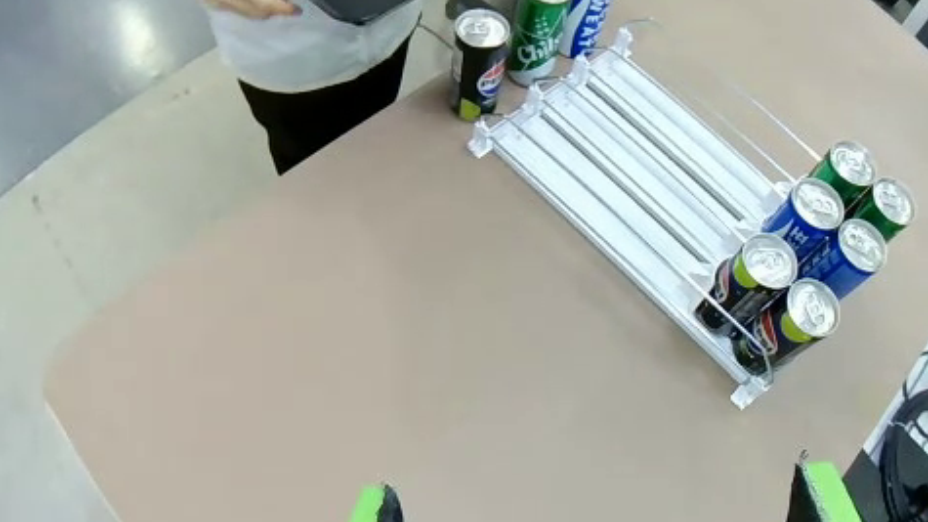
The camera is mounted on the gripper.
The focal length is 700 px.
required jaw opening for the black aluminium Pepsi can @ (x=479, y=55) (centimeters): 5.0
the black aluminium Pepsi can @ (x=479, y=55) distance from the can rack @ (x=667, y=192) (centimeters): 24.2
